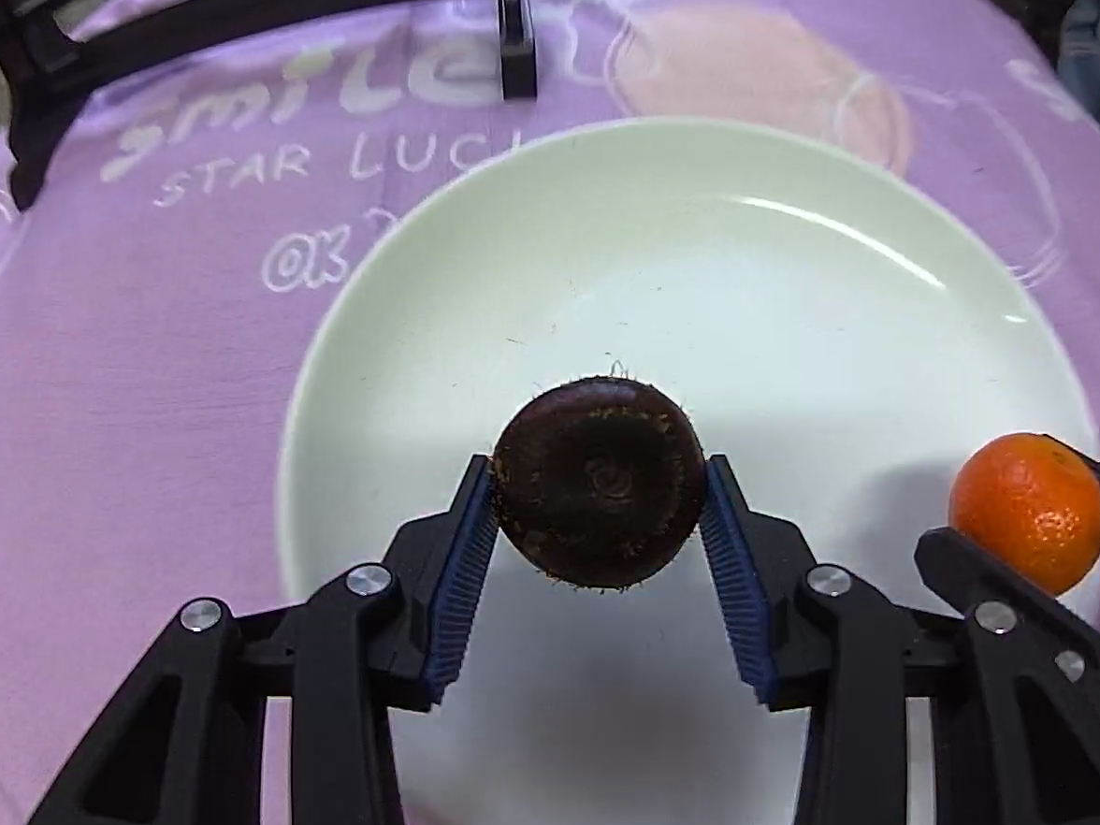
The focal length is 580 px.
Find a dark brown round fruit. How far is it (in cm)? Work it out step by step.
Location: (599, 484)
Edges: (503, 532), (696, 436)
Apparent size = √((696 − 503)² + (532 − 436)²) = 216 px
Real size ≈ 4.3 cm
Distance = focal length × real size ÷ apparent size = 580 × 4.3 ÷ 216 = 11.5 cm
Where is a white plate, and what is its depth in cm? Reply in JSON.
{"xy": [700, 239], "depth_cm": 20.6}
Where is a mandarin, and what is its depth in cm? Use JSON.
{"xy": [1029, 513], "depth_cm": 9.5}
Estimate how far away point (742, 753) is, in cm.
11.9
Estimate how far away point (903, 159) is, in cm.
24.6
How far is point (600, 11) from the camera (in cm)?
30.8
